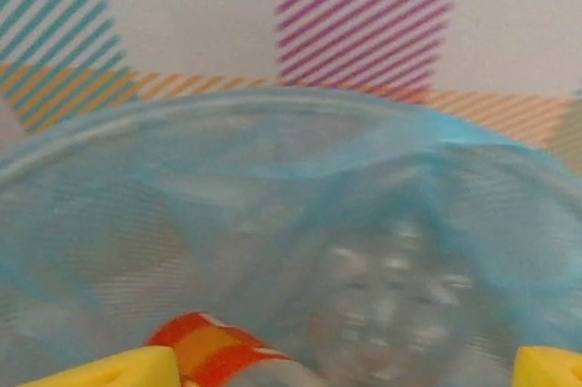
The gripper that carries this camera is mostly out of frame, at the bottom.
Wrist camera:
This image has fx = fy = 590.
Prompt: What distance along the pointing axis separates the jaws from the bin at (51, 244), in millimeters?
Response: about 87 millimeters

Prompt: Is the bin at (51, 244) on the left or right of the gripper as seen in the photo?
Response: left

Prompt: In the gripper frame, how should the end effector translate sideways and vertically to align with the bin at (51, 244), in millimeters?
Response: 93 millimeters to the left / 35 millimeters down

